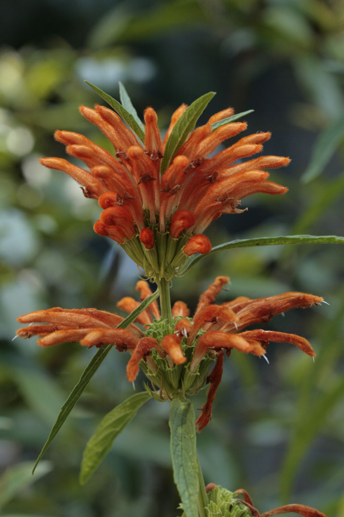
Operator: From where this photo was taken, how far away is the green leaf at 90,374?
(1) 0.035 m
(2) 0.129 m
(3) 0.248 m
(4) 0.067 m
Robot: 3
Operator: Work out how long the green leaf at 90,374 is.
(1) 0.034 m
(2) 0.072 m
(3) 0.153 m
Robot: 2
